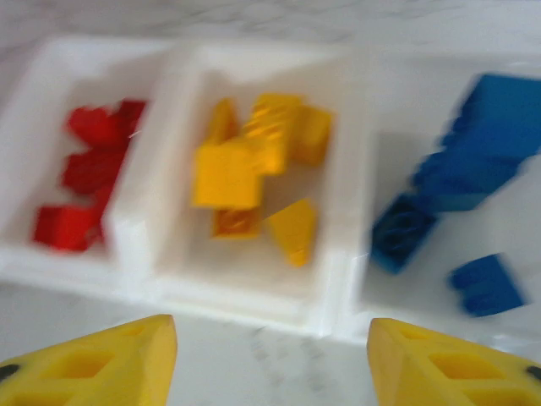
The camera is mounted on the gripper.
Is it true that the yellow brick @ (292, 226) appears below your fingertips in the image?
No.

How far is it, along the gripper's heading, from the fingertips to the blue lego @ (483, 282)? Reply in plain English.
Along the gripper's pointing direction, the blue lego @ (483, 282) lies ahead of the fingertips by 9.1 centimeters.

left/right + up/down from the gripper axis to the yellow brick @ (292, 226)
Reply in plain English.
In the end effector's frame, pointing the fingers straight at the yellow brick @ (292, 226) calls for a shift of 1.2 centimeters right and 3.3 centimeters down.

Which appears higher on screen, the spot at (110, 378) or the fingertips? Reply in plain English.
The fingertips are higher in the frame.

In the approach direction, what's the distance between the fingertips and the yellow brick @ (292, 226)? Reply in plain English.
Moving straight along its axis, the tool tip reaches the level of the yellow brick @ (292, 226) after 12.6 centimeters.

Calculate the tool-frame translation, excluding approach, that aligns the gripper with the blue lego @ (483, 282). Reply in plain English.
To center the blue lego @ (483, 282) on the tool axis, the gripper moves 12.6 centimeters right and 5.2 centimeters down.

